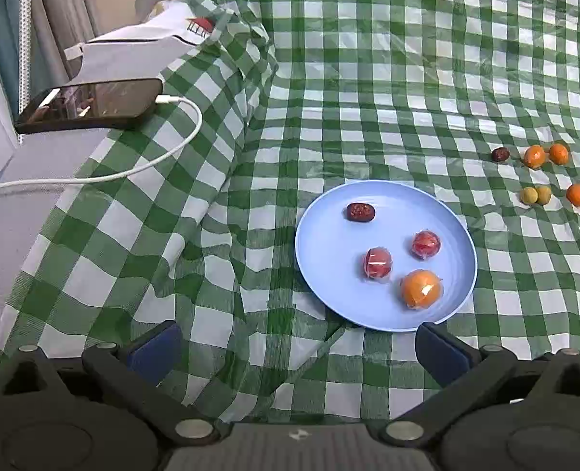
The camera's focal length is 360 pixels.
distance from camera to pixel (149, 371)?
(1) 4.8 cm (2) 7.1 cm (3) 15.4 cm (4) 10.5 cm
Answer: 4
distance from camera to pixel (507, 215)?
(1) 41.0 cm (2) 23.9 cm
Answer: 1
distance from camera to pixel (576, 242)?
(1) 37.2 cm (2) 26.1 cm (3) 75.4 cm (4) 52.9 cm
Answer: 1
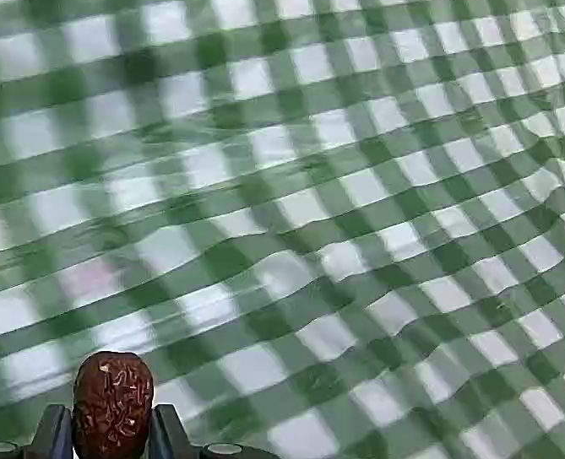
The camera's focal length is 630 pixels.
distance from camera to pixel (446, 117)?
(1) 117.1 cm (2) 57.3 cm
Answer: 2
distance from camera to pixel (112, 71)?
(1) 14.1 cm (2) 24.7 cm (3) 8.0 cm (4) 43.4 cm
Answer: 4
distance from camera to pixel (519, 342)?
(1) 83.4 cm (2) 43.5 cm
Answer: 2
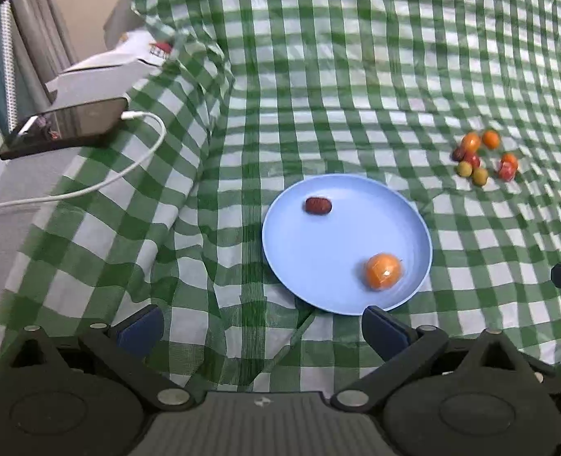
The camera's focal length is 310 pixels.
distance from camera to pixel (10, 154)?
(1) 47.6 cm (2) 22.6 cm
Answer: 2
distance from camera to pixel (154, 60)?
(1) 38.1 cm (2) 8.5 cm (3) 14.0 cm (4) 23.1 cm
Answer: 1
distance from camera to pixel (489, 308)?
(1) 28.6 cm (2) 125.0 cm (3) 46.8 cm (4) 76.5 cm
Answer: 1
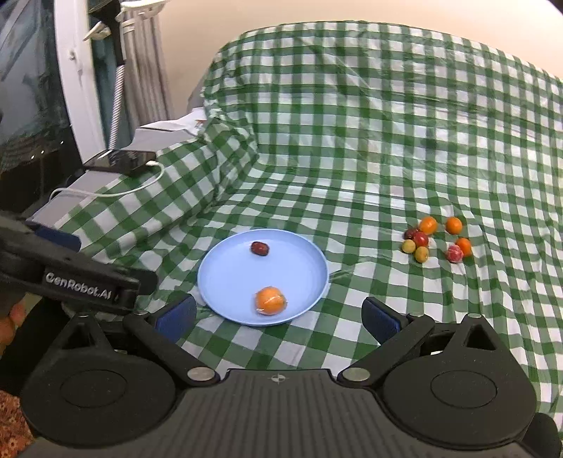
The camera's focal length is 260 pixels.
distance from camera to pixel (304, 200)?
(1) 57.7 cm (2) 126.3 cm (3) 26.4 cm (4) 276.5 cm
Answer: 1
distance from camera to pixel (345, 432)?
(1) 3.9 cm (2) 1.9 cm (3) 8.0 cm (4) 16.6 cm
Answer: 1
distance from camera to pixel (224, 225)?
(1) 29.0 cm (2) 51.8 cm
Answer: 2
